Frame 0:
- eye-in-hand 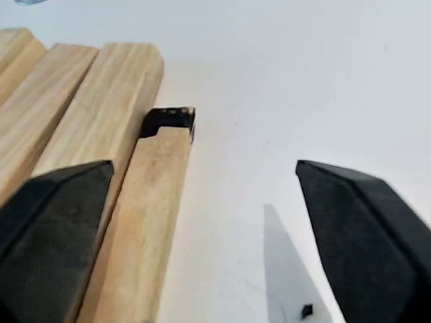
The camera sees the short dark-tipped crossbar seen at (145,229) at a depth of 10.9cm.
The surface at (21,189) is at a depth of 6.4cm.
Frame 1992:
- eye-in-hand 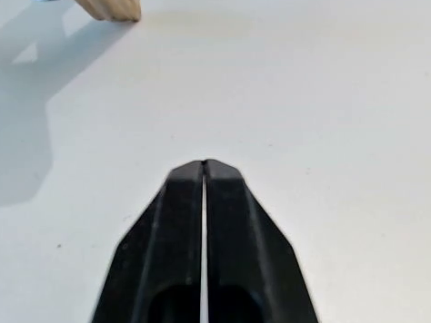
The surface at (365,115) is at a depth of 14.7cm.
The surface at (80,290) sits 9.8cm from the camera.
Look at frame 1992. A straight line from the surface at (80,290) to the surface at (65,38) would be 19.4cm long.
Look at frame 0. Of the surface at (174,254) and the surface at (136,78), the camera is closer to the surface at (174,254).
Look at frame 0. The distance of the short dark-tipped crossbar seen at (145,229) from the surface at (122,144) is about 4.2cm.
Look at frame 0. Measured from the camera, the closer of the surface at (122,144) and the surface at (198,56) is the surface at (122,144).
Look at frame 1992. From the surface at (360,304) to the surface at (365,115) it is 9.2cm.
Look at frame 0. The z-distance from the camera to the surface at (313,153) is 13.5cm.
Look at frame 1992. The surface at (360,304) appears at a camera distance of 9.5cm.
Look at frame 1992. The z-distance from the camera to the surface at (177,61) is 18.4cm.
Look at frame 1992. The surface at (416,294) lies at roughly 9.7cm from the camera.
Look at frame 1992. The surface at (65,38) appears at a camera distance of 20.8cm.
